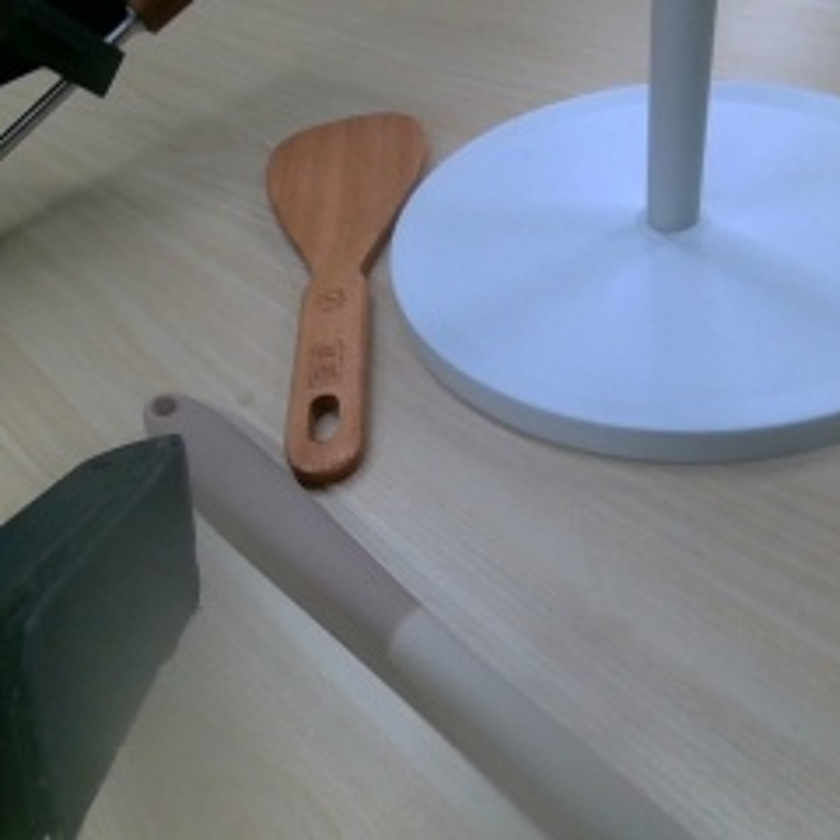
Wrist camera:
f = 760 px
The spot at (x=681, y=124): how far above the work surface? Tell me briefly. The spot at (x=681, y=124) is 1.9 inches above the work surface.
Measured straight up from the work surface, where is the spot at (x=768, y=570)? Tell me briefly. Measured up from the work surface, the spot at (x=768, y=570) is at 0.0 inches.
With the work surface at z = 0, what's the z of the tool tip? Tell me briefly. To bring its tips level with the work surface, the hand must descend 3.2 inches.
